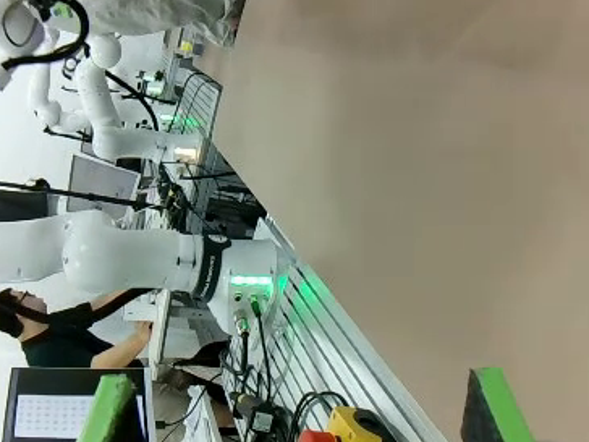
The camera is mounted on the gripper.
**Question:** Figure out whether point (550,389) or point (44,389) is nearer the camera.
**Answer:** point (550,389)

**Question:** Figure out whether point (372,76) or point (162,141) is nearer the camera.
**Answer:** point (372,76)

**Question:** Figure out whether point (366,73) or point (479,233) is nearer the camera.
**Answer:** point (479,233)

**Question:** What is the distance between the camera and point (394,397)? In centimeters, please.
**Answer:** 68.1 centimeters

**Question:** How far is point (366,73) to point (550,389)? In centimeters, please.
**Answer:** 37.2 centimeters

